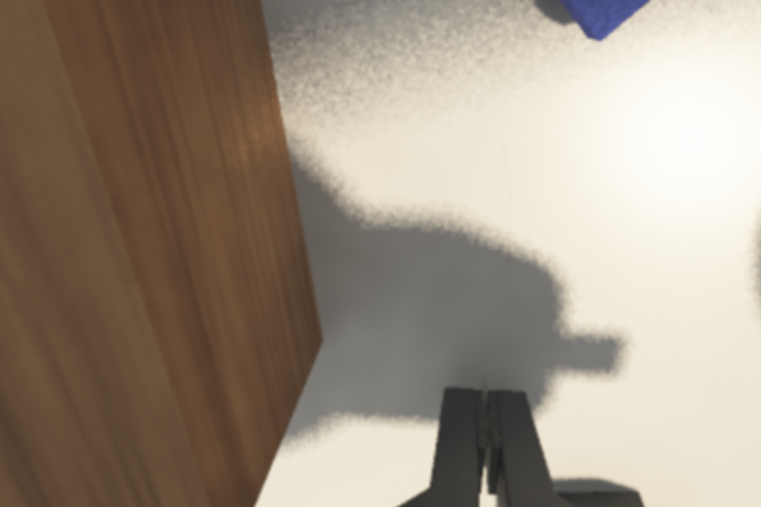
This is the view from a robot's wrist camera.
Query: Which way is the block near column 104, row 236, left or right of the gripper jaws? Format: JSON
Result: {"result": "left"}
